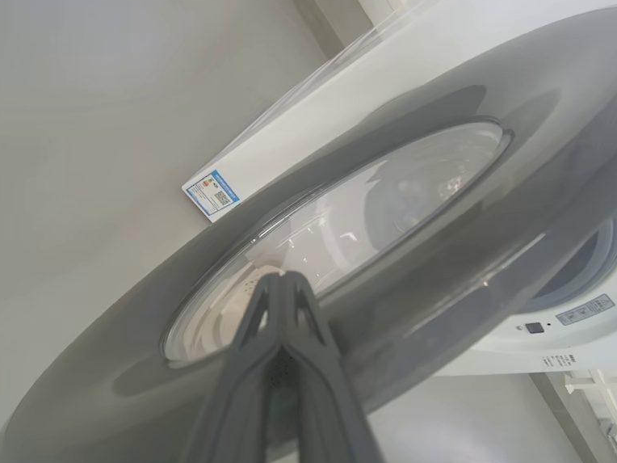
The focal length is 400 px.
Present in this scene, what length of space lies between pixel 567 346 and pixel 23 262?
2.603 feet

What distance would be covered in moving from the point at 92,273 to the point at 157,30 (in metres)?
0.53

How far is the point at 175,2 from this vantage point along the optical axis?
83.2 centimetres

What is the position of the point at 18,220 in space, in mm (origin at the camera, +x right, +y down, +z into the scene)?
(-414, -14, 537)

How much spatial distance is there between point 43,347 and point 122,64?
1.695ft

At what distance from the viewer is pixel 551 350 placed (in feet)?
1.99

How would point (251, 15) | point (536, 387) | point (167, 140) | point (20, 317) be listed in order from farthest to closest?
point (536, 387)
point (251, 15)
point (167, 140)
point (20, 317)

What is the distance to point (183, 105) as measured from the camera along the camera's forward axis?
78.1 cm

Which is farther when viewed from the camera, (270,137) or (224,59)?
(224,59)

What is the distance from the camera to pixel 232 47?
920 millimetres

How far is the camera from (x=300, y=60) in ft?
3.45

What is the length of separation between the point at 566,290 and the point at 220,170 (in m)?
0.54

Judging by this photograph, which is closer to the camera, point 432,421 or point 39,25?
point 39,25

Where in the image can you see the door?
(424, 196)

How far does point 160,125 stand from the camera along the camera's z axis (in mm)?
742

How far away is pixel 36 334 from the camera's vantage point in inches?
20.40

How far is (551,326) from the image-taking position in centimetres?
59.1

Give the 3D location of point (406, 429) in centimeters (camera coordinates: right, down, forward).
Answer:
(24.3, 49.0, 99.6)
